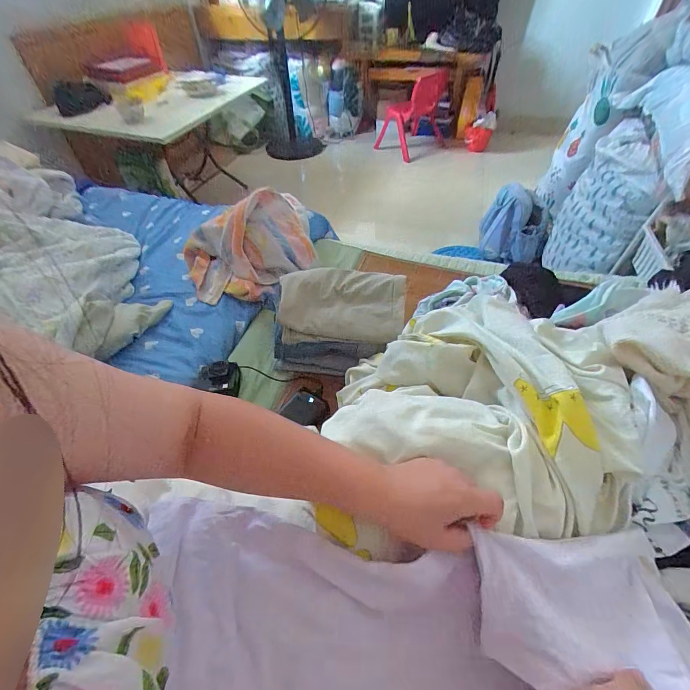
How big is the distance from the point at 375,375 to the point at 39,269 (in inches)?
31.12

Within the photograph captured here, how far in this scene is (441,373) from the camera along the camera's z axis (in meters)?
0.51

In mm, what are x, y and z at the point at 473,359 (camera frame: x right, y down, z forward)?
(175, 20, 479)

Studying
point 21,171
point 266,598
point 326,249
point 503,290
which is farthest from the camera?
point 21,171

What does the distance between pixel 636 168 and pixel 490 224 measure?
0.63 meters

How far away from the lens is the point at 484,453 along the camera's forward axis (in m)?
0.37

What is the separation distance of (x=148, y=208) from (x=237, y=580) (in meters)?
1.29

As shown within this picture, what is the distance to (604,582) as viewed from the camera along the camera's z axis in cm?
32.3

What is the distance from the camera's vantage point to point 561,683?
269 mm

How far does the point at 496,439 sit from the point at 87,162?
7.507ft

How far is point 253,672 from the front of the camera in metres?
0.32

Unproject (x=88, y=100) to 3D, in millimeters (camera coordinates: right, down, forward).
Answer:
(-1234, -1174, 1692)

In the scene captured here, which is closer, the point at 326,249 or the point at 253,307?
the point at 253,307

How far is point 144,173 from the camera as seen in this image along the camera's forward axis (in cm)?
181.1

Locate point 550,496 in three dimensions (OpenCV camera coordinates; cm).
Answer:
(21.2, 15.6, 36.2)

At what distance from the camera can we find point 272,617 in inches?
12.86

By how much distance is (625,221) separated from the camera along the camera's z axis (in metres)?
1.15

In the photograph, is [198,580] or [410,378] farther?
[410,378]

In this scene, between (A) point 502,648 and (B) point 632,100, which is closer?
(A) point 502,648

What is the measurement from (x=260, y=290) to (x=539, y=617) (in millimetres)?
783

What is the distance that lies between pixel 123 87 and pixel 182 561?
2.13 metres

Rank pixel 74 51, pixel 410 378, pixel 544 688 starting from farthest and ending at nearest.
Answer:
pixel 74 51, pixel 410 378, pixel 544 688

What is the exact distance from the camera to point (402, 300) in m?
0.71
